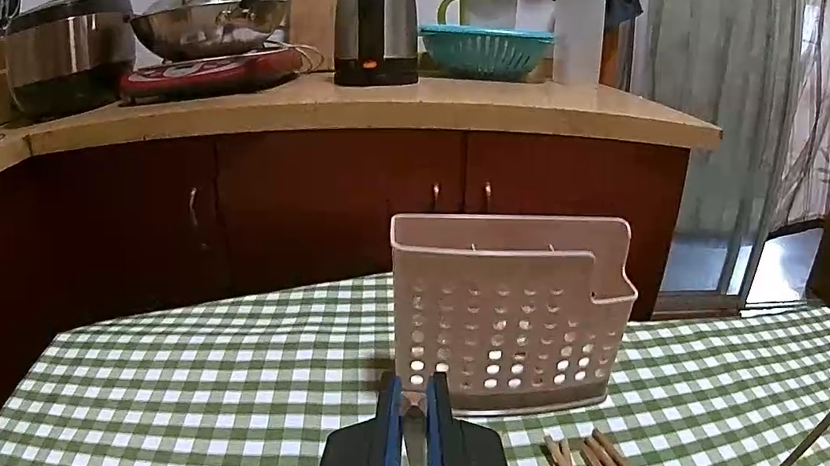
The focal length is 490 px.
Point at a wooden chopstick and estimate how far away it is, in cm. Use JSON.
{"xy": [597, 434], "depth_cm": 35.1}
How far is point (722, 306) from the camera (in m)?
1.60
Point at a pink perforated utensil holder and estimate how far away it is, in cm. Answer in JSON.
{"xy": [518, 305], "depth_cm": 32.8}
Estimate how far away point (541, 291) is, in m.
0.32
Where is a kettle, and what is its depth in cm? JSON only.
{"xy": [377, 27], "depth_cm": 71.4}
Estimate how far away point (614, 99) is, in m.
0.81
